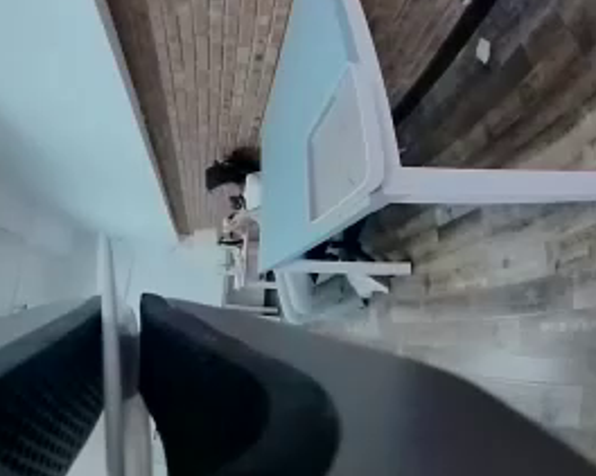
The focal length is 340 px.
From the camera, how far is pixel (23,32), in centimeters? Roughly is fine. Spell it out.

eighty centimetres

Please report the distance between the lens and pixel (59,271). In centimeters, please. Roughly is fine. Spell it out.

four hundred thirty-four centimetres

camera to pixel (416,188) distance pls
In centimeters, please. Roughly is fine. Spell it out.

sixty-six centimetres

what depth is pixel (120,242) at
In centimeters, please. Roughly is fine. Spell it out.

four hundred ninety-two centimetres

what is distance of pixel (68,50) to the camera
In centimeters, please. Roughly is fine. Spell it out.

ninety-five centimetres

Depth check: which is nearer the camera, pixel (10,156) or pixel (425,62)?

pixel (425,62)

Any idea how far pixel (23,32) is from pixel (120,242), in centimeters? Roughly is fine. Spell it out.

four hundred fifty-five centimetres

